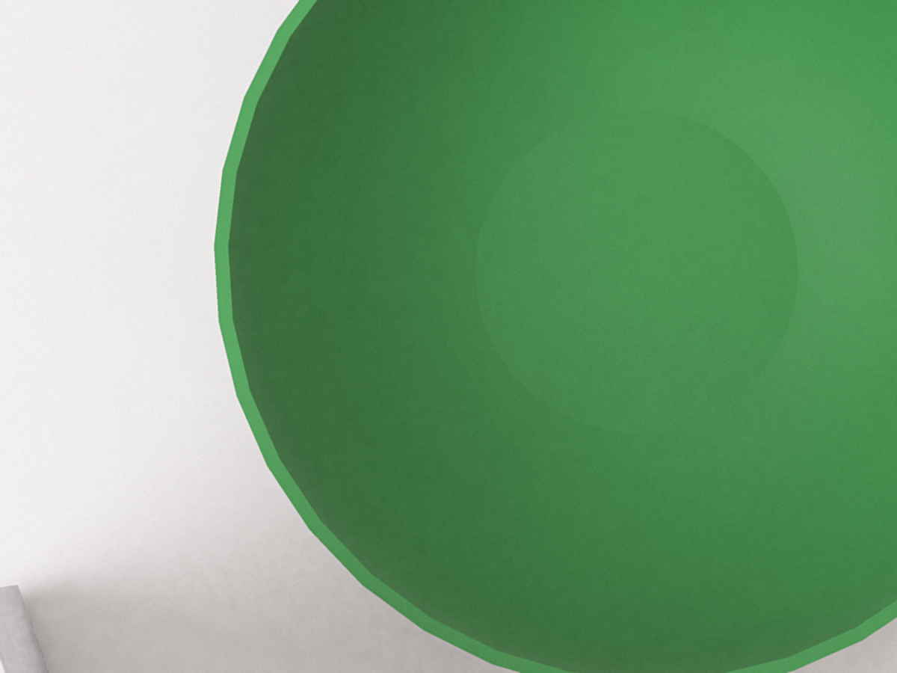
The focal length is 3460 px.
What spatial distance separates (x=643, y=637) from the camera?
2.431 feet

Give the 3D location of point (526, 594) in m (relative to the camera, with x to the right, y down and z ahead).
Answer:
(0.017, 0.056, 0.749)

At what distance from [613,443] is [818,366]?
49mm

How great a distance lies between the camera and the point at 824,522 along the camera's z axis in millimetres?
758

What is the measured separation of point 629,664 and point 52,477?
144 mm

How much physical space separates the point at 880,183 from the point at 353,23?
124mm

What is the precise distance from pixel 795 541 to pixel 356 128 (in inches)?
5.19

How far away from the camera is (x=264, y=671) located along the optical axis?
2.562ft

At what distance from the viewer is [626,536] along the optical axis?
30.20 inches

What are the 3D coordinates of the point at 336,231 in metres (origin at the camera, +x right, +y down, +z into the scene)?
(-0.025, -0.023, 0.762)

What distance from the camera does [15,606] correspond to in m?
0.706

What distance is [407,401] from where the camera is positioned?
768mm

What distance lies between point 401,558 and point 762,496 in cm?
8.6

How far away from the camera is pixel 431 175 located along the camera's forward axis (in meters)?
0.776

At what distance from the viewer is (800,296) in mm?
778

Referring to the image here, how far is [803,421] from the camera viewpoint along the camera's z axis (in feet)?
2.541

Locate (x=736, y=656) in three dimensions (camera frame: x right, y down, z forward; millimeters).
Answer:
(60, 67, 725)

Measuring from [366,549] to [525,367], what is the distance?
0.234 feet
